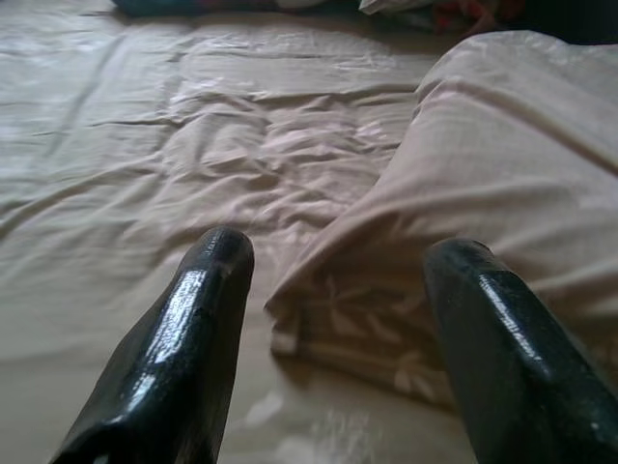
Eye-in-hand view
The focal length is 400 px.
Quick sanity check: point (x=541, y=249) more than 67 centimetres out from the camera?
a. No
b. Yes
a.
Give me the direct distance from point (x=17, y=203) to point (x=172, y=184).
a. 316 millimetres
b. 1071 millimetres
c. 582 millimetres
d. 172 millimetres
d.
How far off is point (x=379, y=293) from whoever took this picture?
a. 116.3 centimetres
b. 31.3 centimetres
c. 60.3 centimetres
b.
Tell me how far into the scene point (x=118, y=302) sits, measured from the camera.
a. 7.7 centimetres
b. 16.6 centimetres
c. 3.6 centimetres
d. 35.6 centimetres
d.
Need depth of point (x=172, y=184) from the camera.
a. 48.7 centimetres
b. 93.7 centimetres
a.
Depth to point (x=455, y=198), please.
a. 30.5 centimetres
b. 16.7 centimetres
a.
